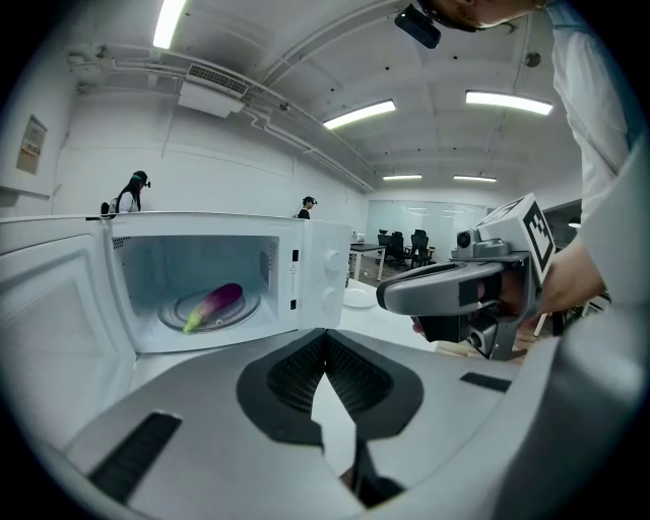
From the purple eggplant at (215, 304), how far is pixel (327, 127)? Use a full sentence.
=> The 3D distance between the purple eggplant at (215, 304) and pixel (327, 127) comes to 2.94 metres.
Determine whether pixel (427, 165) is positioned at a distance of less than 2 metres from the camera. Reply YES or NO.
=> NO
Give the depth of the purple eggplant at (215, 304) relative to the camera. Use a full sentence.
=> The purple eggplant at (215, 304) appears at a camera distance of 0.26 metres.
nearer the camera? pixel (327, 127) or pixel (306, 129)
Use a full sentence.
=> In the depth comparison of pixel (327, 127) and pixel (306, 129), the closer one is pixel (327, 127).
How far does the camera sit from pixel (247, 254)? Tell me briefly.
=> The distance from the camera to pixel (247, 254) is 0.48 metres.
What depth does the camera see pixel (423, 193) at? Use a full sentence.
=> As far as I can tell, pixel (423, 193) is 4.19 metres from the camera.
Of the two, pixel (442, 218) and pixel (341, 303), which is closest to the camera? Use a full sentence.
=> For pixel (442, 218) versus pixel (341, 303), closer to the camera is pixel (341, 303).
How far are pixel (306, 129) and pixel (442, 218) from each other? Tell me briefly.
=> distance from pixel (306, 129) to pixel (442, 218) is roughly 4.39 metres
